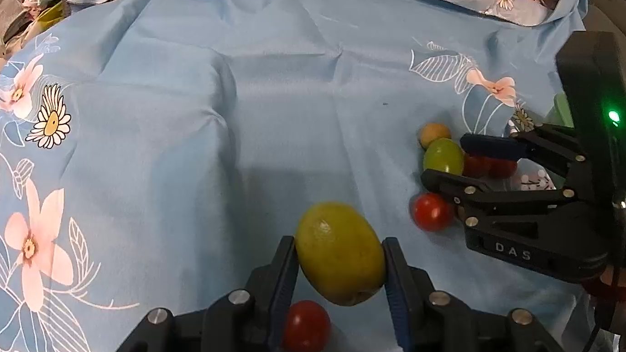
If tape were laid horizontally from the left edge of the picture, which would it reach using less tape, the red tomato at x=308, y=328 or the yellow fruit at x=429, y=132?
the red tomato

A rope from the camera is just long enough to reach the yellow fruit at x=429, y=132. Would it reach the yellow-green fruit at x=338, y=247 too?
yes

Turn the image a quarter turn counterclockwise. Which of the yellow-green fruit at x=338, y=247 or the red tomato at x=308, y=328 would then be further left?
the yellow-green fruit

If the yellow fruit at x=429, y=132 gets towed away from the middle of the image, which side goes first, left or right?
right

